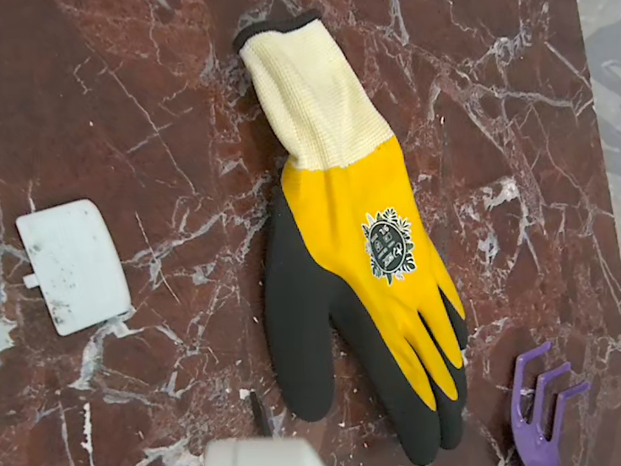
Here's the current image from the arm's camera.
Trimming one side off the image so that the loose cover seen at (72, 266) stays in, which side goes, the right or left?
right
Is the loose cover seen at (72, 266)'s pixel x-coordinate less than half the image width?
yes
